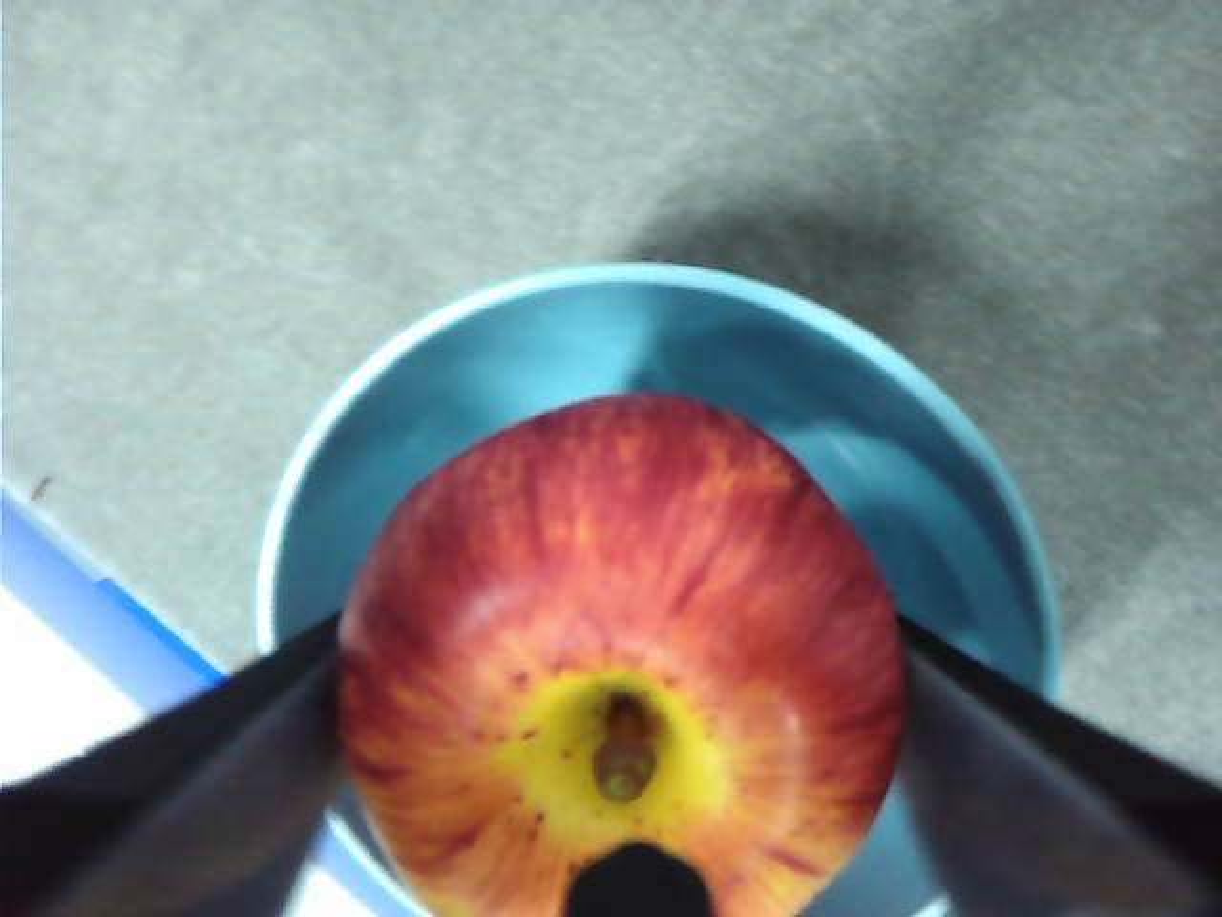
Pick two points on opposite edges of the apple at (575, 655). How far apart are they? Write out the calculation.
True size ≈ 6.4 cm
Edge pixels: (340, 655), (900, 655)
Size in pixels = 900 - 340 = 560 px
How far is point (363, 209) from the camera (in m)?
0.18
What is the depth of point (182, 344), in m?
0.20
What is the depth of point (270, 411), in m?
0.20
